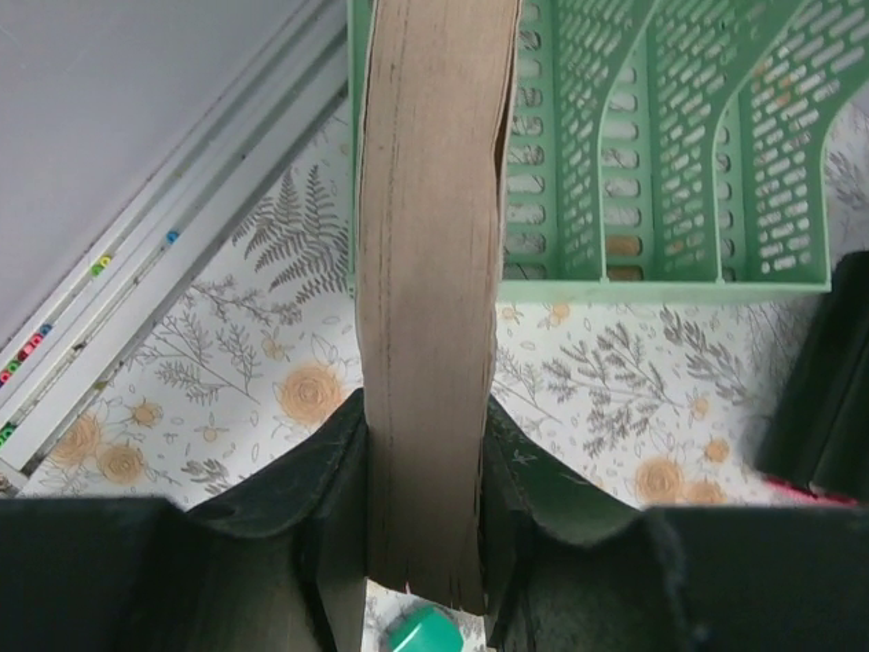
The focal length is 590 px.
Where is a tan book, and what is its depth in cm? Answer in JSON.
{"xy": [440, 73], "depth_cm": 9.8}
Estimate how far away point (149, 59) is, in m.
0.378
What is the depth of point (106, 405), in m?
0.423
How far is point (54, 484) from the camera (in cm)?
41.5
